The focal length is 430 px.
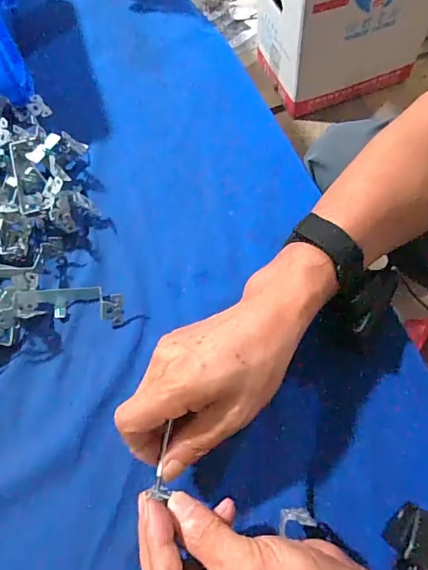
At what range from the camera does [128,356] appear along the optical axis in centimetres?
36.9

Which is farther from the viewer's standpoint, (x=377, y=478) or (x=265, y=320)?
(x=377, y=478)

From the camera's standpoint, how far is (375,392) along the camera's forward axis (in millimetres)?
346

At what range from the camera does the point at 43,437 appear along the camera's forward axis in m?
0.351

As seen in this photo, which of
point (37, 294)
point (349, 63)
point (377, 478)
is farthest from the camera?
point (349, 63)

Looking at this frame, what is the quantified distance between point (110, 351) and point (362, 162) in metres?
0.262

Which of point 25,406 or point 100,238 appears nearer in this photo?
point 25,406

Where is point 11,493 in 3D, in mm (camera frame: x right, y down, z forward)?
(-151, 154, 337)

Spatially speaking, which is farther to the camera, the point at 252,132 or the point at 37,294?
the point at 252,132

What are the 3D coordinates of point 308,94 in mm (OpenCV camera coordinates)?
(273, -554, 1175)

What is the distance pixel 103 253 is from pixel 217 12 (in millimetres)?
1654

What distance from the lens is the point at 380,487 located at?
330 millimetres

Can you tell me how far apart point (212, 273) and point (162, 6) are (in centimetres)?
40.0

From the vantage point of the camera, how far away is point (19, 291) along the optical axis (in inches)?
14.50

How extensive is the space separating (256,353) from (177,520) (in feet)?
0.359

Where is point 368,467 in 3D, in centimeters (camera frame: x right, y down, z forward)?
(11.7, 13.6, 33.5)

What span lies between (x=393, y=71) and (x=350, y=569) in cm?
129.9

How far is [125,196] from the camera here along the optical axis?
0.429m

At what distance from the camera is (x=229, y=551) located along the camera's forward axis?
0.824 ft

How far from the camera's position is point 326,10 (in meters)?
0.945

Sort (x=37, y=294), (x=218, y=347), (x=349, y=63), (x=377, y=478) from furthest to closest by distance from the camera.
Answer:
(x=349, y=63), (x=37, y=294), (x=377, y=478), (x=218, y=347)

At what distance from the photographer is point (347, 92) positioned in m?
1.205

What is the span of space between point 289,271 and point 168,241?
0.141 m
